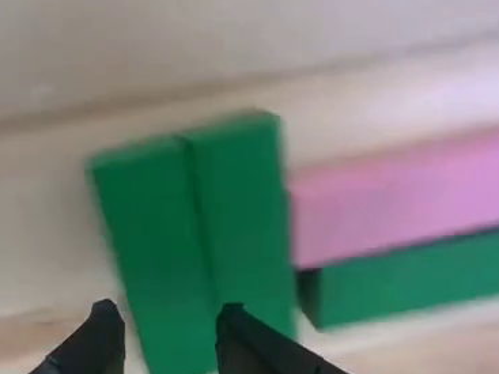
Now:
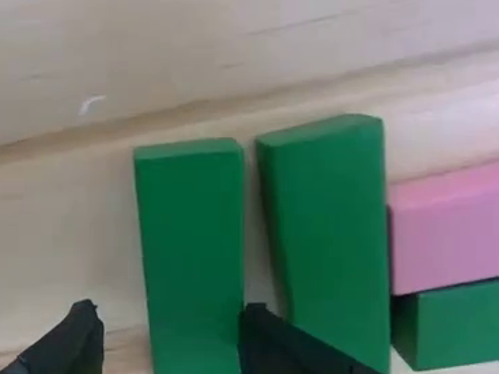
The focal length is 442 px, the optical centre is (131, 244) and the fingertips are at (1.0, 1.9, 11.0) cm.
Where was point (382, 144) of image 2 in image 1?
[281, 139]
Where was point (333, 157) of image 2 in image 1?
[246, 152]
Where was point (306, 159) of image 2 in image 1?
[224, 154]
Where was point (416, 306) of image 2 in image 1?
[320, 277]
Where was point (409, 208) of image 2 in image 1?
[306, 193]
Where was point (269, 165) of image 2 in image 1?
[194, 159]
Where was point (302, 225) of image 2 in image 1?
[221, 209]
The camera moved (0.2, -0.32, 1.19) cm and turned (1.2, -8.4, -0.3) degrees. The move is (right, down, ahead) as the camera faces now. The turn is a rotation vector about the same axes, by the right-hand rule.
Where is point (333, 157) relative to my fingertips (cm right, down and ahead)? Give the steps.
Match in image 1: (246, 152)
Lens distortion: small
Without the rotation = (246, 152) rotated by (-1.2, 8.4, 0.3) degrees = (318, 158)
Shift in x = 318 - 333 = -15 px
Pixels from centre = 318 - 131 = 187 px
Depth = (focal length * move right - pixels from centre * move ahead) / shift = (442 * 0.2 - 187 * 1.19) / (-15) = (88.4 - 222.53) / (-15) = -134.13 / (-15) = 8.9 cm
Right of the camera = (x - centre x) * depth / focal length = (333 - 131) * 8.9 / 442 = 4.1 cm
Down from the camera = (y - centre y) * depth / focal length = (157 - 244) * 8.9 / 442 = -1.8 cm
From the fingertips = (right, down, depth) - fingertips = (4.1, -1.8, 8.9) - (1.0, 1.9, 11.0) = (3.1, -3.7, -2.1) cm
Between the fingers? no
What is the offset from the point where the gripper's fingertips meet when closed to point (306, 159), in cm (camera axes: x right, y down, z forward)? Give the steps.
Match in image 1: (224, 154)
Lens distortion: small
Without the rotation = (224, 154) rotated by (-1.2, 8.4, 0.3) degrees = (294, 161)
Shift in x = 294 - 306 = -12 px
Pixels from centre = 294 - 131 = 163 px
Depth = (focal length * move right - pixels from centre * move ahead) / shift = (442 * 0.2 - 163 * 1.19) / (-12) = (88.4 - 193.97) / (-12) = -105.57 / (-12) = 8.8 cm
Right of the camera = (x - centre x) * depth / focal length = (306 - 131) * 8.8 / 442 = 3.5 cm
Down from the camera = (y - centre y) * depth / focal length = (159 - 244) * 8.8 / 442 = -1.7 cm
From the fingertips = (right, down, depth) - fingertips = (3.5, -1.7, 8.8) - (1.0, 1.9, 11.0) = (2.5, -3.6, -2.2) cm
Between the fingers? no
